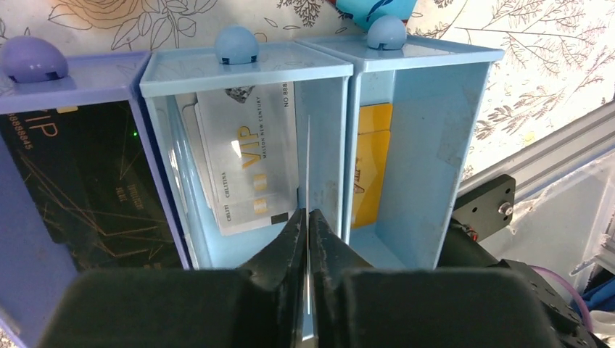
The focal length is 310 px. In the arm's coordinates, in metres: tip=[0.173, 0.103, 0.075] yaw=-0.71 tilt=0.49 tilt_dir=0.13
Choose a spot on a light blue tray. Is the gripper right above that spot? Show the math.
Light blue tray: at (427, 54)
Spot straight below the gripper: (276, 160)
Gap right in the picture ≈ 0.052 m
Gap up in the picture ≈ 0.070 m
Picture right, in the arm's axes = (cos(yaw), sin(yaw)) = (cos(-0.71), sin(-0.71)) = (0.758, -0.652)
Picture up, in the arm's axes = (-sin(yaw), cos(yaw)) = (0.652, 0.758)
Move = gap right · picture right + gap up · picture up = 0.052 · (0.758, -0.652) + 0.070 · (0.652, 0.758) = (0.085, 0.019) m
Goal = tip + move = (0.173, 0.103) + (0.085, 0.019) = (0.258, 0.122) m
Length of the move = √(0.085² + 0.019²) = 0.087 m
Lined up (within 0.02 m)? 0.087 ≥ 0.02, so no
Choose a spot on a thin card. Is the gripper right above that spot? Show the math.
Thin card: at (308, 159)
Spot straight below the gripper: (276, 160)
Gap right in the picture ≈ 0.015 m
Gap up in the picture ≈ 0.007 m
Picture right, in the arm's axes = (cos(yaw), sin(yaw)) = (cos(-0.71), sin(-0.71)) = (0.758, -0.652)
Picture up, in the arm's axes = (-sin(yaw), cos(yaw)) = (0.652, 0.758)
Move = gap right · picture right + gap up · picture up = 0.015 · (0.758, -0.652) + 0.007 · (0.652, 0.758) = (0.016, -0.004) m
Goal = tip + move = (0.173, 0.103) + (0.016, -0.004) = (0.189, 0.099) m
Length of the move = √(0.016² + (-0.004)²) = 0.016 m
Lined up (within 0.02 m)? 0.016 < 0.02, so yes
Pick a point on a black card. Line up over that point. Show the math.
Black card: at (80, 188)
Spot straight below the gripper: (276, 160)
Gap right in the picture ≈ -0.105 m
Gap up in the picture ≈ 0.009 m, ignoring height (the point only appears below the landing spot because of the viewpoint)
Picture right, in the arm's axes = (cos(yaw), sin(yaw)) = (cos(-0.71), sin(-0.71)) = (0.758, -0.652)
Picture up, in the arm's axes = (-sin(yaw), cos(yaw)) = (0.652, 0.758)
Move = gap right · picture right + gap up · picture up = -0.105 · (0.758, -0.652) + 0.009 · (0.652, 0.758) = (-0.074, 0.075) m
Goal = tip + move = (0.173, 0.103) + (-0.074, 0.075) = (0.099, 0.178) m
Length of the move = √((-0.074)² + 0.075²) = 0.105 m
Lined up already (within 0.02 m)? 0.105 ≥ 0.02, so no
